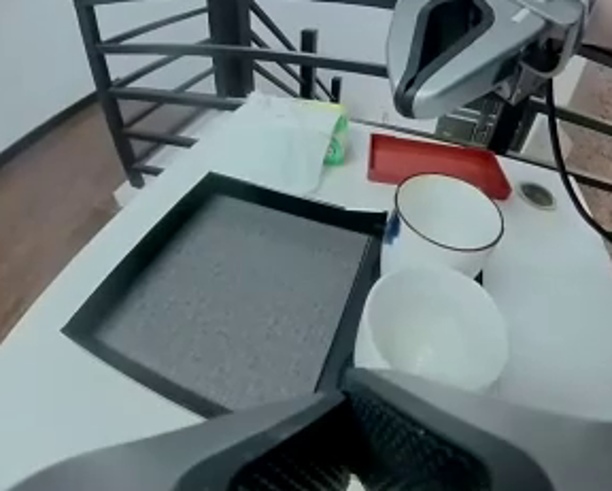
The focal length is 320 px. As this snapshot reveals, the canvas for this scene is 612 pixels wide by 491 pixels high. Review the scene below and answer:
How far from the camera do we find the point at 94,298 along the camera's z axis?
24.2 centimetres

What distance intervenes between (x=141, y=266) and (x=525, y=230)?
1.348 feet

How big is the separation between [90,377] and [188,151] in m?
0.299

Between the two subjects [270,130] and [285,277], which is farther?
[270,130]

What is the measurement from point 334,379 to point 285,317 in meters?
0.061

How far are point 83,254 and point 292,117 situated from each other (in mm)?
274

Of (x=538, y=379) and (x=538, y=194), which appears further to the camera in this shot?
(x=538, y=194)

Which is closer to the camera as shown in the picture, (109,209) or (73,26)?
(109,209)

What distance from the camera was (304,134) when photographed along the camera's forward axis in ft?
1.213

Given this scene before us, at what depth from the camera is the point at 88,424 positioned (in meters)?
0.187

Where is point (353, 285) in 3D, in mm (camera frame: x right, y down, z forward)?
(40, 34, 266)

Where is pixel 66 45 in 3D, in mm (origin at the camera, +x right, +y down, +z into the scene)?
(-1612, -1275, 1658)

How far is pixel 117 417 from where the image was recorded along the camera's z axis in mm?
192

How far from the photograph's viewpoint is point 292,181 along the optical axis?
37.6cm

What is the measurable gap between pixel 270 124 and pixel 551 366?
0.387m

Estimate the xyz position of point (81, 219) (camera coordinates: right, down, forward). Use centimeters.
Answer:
(-101.7, -10.2, 131.9)

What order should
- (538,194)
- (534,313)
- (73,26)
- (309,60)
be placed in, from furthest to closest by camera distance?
(73,26)
(309,60)
(538,194)
(534,313)

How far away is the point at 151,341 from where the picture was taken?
229mm

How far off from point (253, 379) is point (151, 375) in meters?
0.073

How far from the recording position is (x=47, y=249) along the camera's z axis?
1.199 meters

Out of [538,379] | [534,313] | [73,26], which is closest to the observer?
[538,379]

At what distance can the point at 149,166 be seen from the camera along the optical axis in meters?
1.265

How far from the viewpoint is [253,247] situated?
29.2 centimetres
